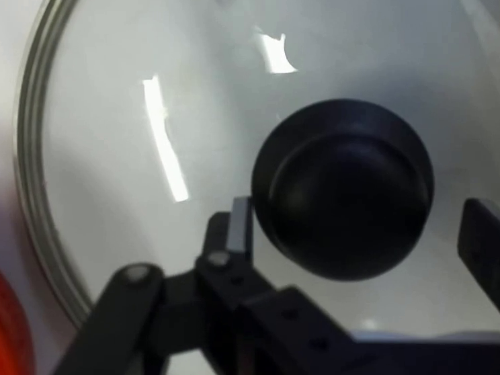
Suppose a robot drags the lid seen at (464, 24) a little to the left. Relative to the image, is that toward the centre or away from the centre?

toward the centre

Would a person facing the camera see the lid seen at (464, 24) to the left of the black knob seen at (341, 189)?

yes

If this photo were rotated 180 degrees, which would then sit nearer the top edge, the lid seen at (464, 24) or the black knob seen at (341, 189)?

the black knob

